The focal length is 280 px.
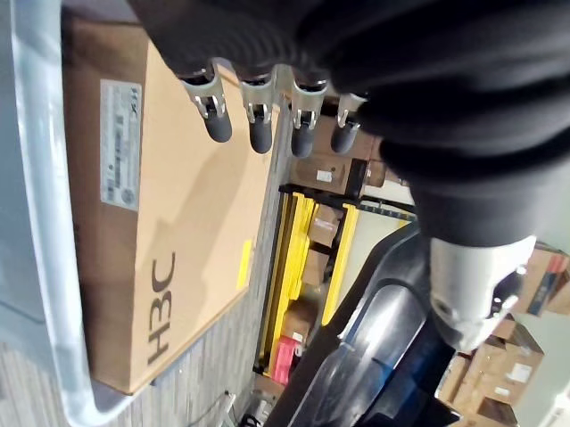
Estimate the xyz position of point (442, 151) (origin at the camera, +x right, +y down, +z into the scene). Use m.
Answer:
(0.033, -0.013, 0.057)

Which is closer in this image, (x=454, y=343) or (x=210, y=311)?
(x=454, y=343)

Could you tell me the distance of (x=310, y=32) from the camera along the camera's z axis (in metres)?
0.058

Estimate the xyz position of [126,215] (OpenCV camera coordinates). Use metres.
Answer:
(-0.160, 0.002, 0.285)

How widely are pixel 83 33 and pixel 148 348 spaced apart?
1.086ft

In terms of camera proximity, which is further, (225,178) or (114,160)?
(225,178)

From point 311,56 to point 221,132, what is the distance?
100mm

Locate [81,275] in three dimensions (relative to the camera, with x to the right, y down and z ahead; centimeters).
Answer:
(-21.9, 6.8, 30.1)

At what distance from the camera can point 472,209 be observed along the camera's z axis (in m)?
0.060

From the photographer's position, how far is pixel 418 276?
231 mm

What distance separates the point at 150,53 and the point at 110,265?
0.211 meters

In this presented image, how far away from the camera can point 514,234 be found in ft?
0.209

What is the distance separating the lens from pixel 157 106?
266mm

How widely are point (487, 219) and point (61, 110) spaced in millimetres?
304

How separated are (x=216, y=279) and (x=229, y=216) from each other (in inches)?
4.23

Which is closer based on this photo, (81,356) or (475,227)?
(475,227)

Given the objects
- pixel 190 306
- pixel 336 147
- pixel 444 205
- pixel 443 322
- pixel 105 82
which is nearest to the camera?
pixel 444 205

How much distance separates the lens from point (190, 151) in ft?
1.032

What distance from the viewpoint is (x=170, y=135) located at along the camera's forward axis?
28.4cm

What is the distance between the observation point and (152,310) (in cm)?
32.5

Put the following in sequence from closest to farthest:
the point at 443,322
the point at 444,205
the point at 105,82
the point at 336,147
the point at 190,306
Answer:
the point at 444,205, the point at 443,322, the point at 336,147, the point at 105,82, the point at 190,306

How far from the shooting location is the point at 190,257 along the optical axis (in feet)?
1.196

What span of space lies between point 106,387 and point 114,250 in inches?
7.53
